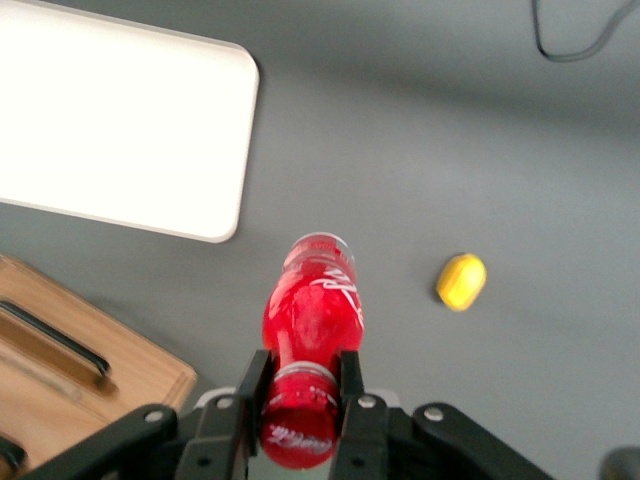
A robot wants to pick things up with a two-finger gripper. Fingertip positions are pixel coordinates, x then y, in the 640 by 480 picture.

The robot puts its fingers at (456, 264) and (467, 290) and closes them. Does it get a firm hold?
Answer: No

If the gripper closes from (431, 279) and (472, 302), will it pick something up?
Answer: Yes

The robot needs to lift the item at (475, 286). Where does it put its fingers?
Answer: [[432, 270], [483, 291]]

